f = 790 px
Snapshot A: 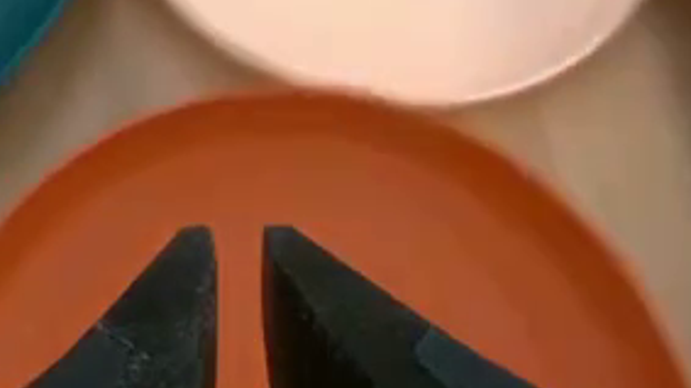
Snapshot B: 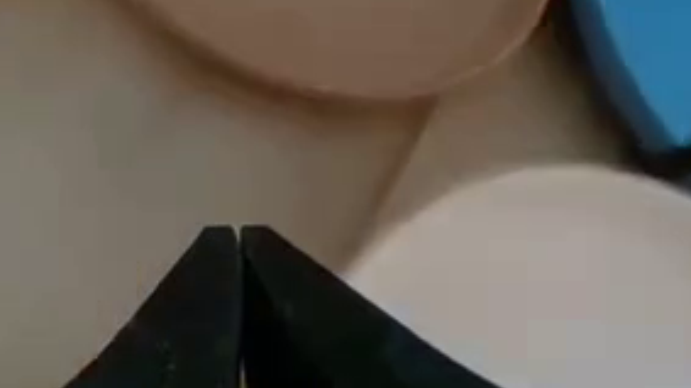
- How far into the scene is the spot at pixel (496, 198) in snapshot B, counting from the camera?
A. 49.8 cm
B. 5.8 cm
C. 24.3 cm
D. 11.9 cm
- C.
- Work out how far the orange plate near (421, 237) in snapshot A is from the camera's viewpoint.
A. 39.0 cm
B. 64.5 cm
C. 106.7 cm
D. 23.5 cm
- D.
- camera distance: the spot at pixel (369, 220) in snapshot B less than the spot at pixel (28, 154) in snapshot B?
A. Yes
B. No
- B.
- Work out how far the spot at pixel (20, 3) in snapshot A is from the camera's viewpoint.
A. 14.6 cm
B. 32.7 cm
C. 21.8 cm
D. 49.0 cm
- C.
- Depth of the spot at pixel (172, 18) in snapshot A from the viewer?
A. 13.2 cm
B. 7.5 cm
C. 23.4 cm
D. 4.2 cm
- C.
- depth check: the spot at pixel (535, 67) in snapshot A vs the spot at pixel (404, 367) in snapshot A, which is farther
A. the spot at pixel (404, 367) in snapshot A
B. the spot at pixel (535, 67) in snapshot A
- B.
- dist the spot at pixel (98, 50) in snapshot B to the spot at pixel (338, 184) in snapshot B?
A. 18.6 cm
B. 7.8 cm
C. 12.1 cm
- B.
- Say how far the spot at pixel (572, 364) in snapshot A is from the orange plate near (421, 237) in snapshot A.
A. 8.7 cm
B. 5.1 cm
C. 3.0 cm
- B.
